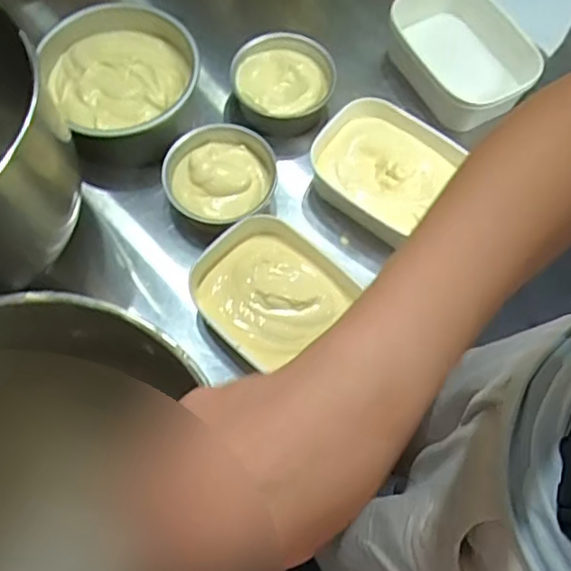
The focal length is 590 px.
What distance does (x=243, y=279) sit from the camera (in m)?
0.541

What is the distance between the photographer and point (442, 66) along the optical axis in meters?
0.785

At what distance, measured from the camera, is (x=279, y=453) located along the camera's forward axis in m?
0.210

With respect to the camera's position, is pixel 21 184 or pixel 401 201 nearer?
pixel 21 184

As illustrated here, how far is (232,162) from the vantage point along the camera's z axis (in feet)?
1.960

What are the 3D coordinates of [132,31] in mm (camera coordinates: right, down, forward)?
(-168, -279, 651)

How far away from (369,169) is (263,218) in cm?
13.0

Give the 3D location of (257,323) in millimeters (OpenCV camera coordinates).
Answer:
(-25, 34, 530)

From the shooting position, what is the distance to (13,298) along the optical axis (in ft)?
1.121

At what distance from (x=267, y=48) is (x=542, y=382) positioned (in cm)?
45.9

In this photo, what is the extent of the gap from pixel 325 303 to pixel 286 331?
1.86 inches

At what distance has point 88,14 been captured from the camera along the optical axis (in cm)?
62.9

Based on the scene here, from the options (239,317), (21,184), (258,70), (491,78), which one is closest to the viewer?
(21,184)

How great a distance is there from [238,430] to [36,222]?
376mm

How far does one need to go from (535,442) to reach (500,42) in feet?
1.662

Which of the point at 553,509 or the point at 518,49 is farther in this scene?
the point at 518,49

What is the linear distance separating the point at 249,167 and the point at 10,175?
0.766 feet

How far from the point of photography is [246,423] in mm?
221

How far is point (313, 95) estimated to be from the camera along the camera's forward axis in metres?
0.641

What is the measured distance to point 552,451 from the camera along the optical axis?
377mm

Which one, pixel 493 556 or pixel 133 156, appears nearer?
pixel 493 556

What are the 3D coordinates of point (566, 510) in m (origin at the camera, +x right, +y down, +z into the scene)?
(0.167, 0.133, 0.353)

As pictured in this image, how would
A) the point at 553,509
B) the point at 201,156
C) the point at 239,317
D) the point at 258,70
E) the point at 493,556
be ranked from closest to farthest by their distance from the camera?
the point at 553,509 → the point at 493,556 → the point at 239,317 → the point at 201,156 → the point at 258,70
